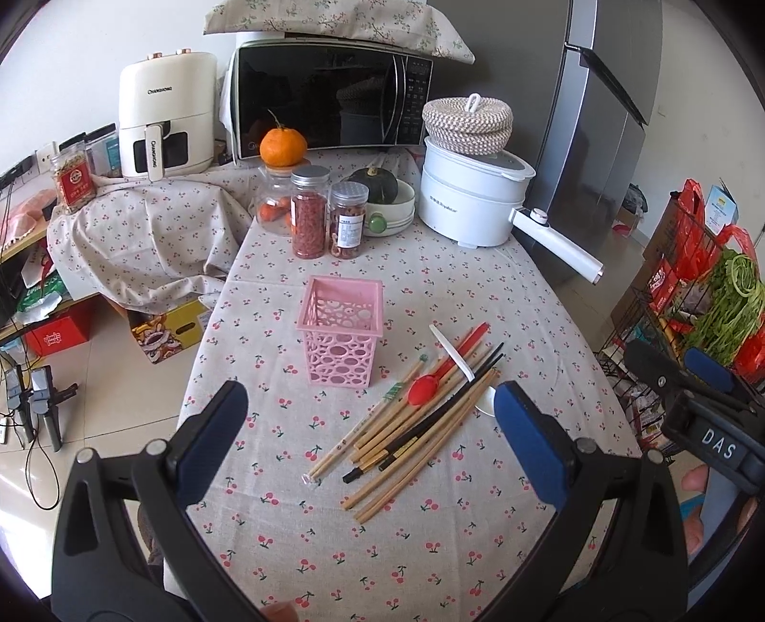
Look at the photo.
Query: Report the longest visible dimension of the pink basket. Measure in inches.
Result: 4.7
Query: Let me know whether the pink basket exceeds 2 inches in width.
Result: yes
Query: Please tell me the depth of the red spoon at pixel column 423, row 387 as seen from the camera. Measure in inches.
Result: 12.5
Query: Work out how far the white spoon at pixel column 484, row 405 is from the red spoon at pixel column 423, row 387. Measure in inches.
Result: 3.1
